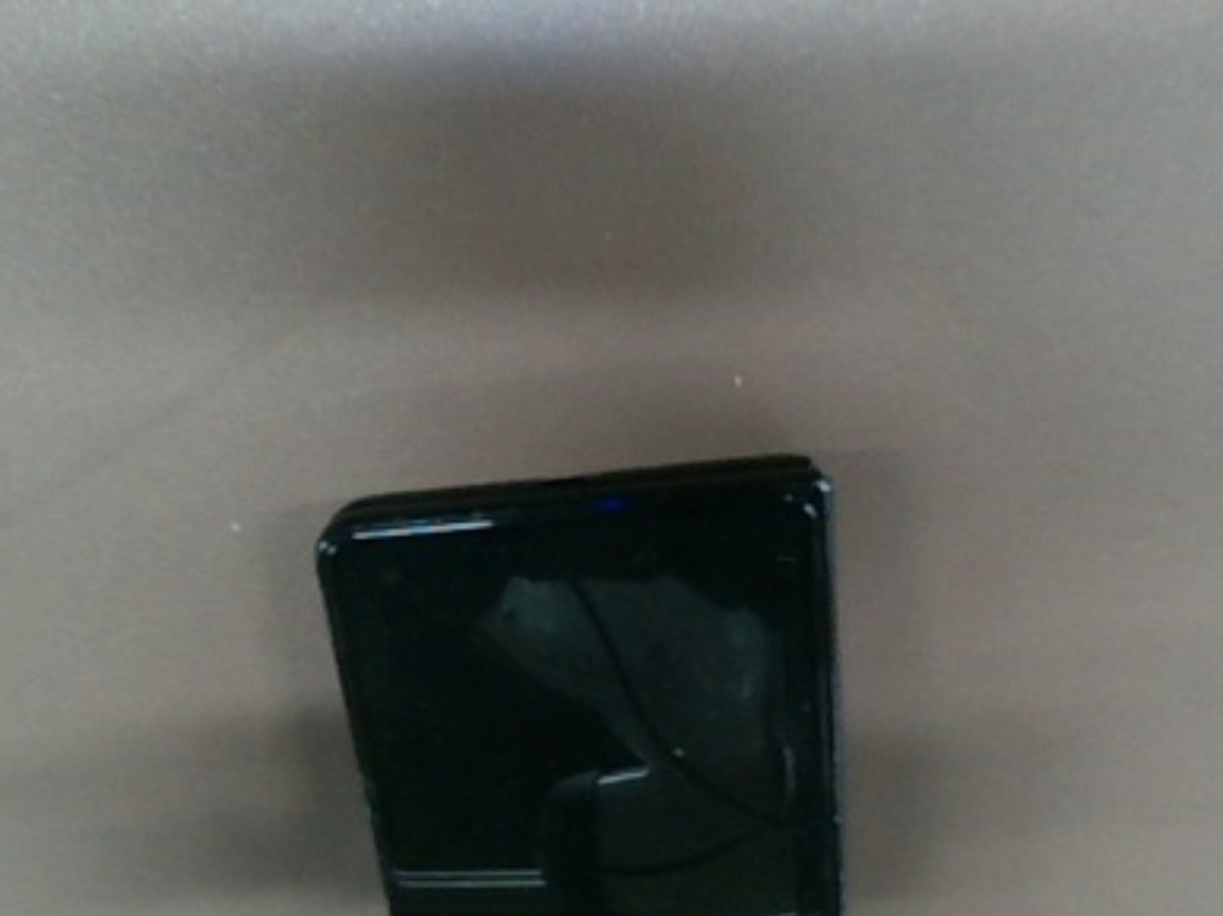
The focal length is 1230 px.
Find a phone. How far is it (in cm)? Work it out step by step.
Position in the image: (587, 670)
Endpoints: (395, 914), (837, 872)
Span in the image = √((837 − 395)² + (914 − 872)²) = 444 px
Real span ≈ 6.9 cm
Depth = focal length × real span ÷ span in the image = 1230 × 6.9 ÷ 444 = 19.1 cm
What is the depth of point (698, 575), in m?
0.170
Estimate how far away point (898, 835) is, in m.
0.202
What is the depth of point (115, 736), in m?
0.186
